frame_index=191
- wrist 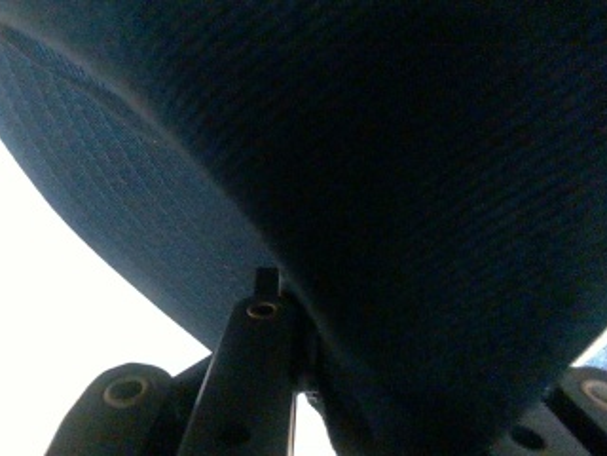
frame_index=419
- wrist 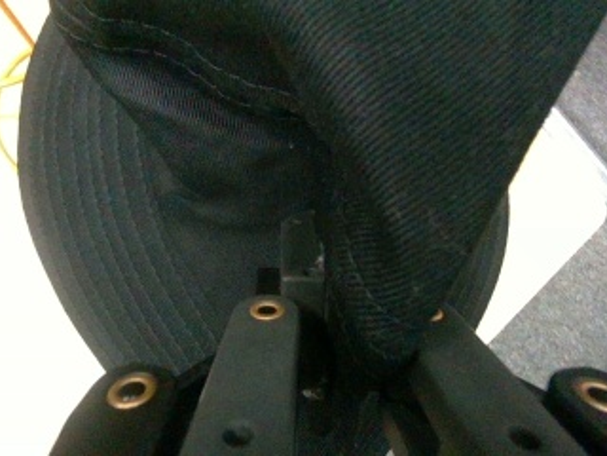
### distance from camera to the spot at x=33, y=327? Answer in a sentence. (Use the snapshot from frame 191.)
The distance between the lens and the spot at x=33, y=327 is 18.1 centimeters.

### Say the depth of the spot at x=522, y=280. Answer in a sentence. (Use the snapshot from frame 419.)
Seen from the camera, the spot at x=522, y=280 lies at a depth of 42.2 centimeters.

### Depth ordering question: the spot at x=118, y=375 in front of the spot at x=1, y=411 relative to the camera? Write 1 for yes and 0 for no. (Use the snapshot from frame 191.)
1

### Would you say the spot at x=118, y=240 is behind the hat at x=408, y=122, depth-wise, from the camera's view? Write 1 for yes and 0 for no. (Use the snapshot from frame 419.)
1

